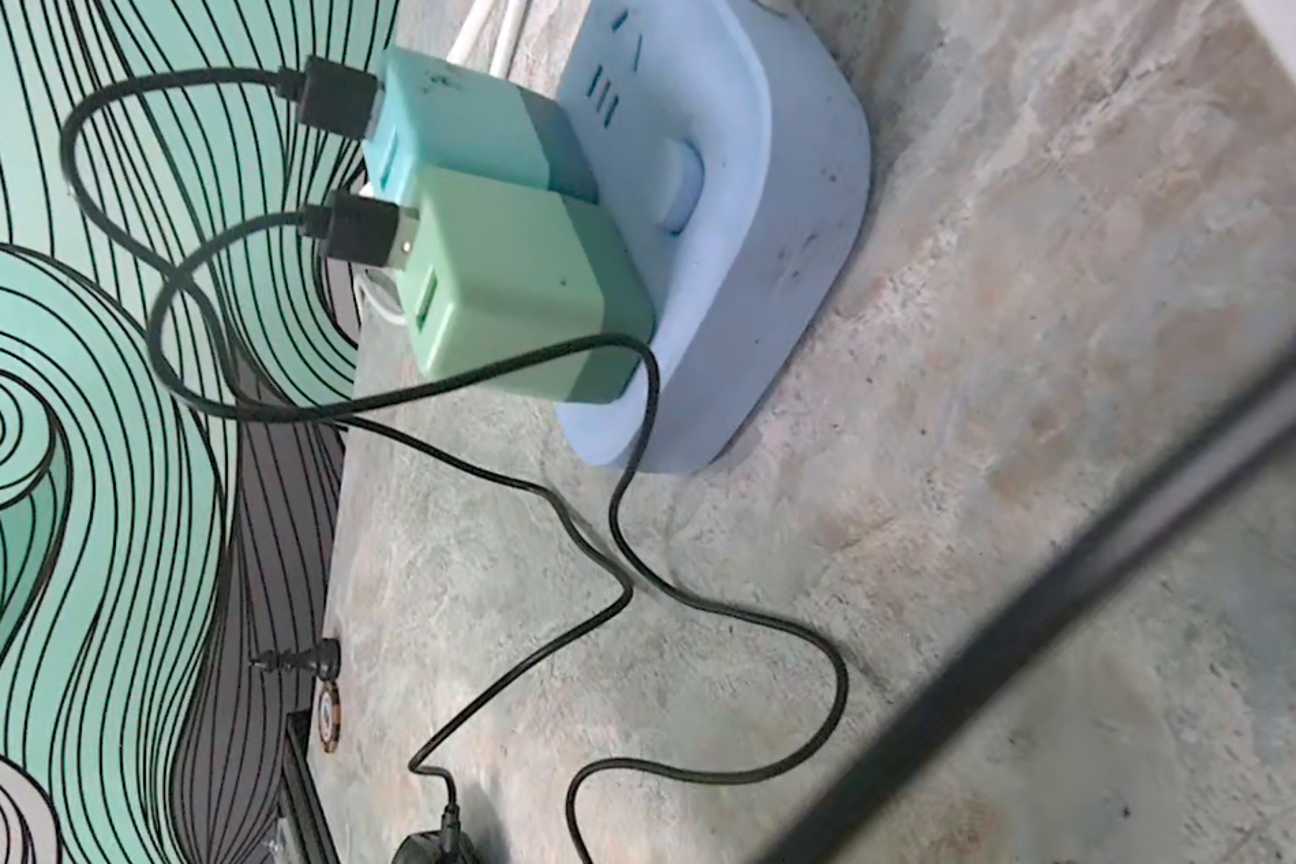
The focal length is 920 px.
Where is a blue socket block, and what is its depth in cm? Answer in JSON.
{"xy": [456, 122], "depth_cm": 20.3}
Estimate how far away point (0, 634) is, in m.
0.527
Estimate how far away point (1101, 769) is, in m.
0.136
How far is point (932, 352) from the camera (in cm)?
16.5
